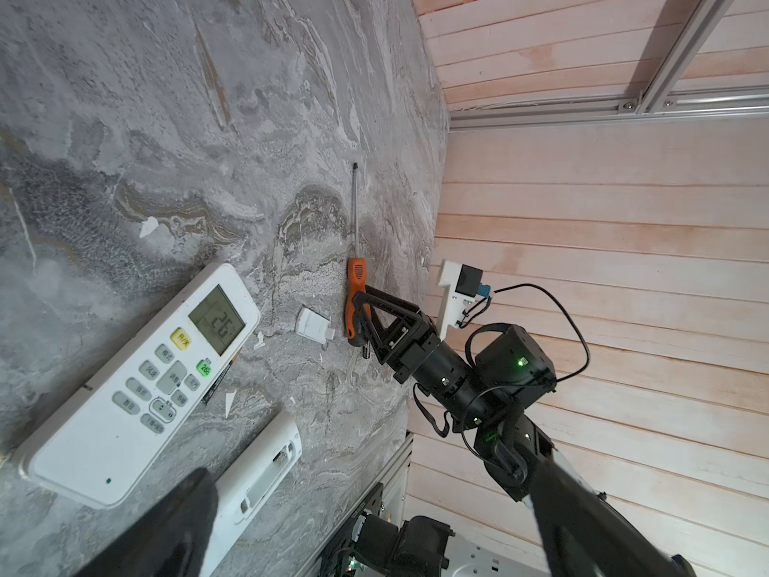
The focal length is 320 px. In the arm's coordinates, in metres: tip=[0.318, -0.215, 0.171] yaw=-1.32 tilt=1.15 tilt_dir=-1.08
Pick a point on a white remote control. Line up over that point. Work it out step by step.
White remote control: at (92, 449)
Spot straight below the gripper: (86, 380)
Offset right in the image ≈ -0.006 m
Offset up in the image ≈ -0.031 m
Image right, in the arm's axes = (cos(yaw), sin(yaw)) = (cos(-1.32), sin(-1.32)) = (0.248, -0.969)
Image up, in the arm's axes = (-sin(yaw), cos(yaw)) = (0.969, 0.248)
Move = offset right * image right + offset up * image up = -0.006 * (0.248, -0.969) + (-0.031) * (0.969, 0.248) = (-0.032, -0.002) m
New position = tip + move = (0.318, -0.215) + (-0.032, -0.002) = (0.286, -0.217) m
Distance to move = sqrt((-0.032)^2 + (-0.002)^2) = 0.032 m
Lined up before moving (within 0.02 m)? 0.032 >= 0.02, so no
